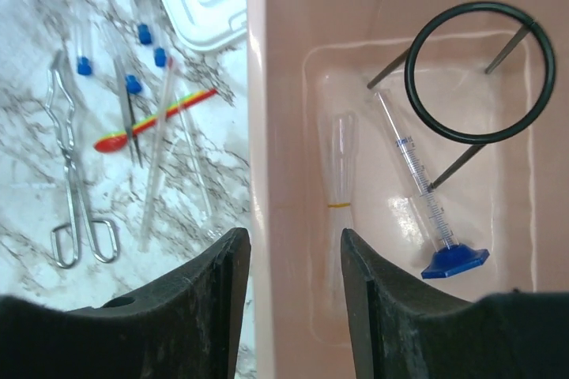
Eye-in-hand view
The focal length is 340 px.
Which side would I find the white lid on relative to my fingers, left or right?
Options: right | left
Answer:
left
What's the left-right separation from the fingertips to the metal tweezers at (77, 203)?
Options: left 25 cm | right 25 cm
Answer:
left 25 cm
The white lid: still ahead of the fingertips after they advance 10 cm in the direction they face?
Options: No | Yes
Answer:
Yes
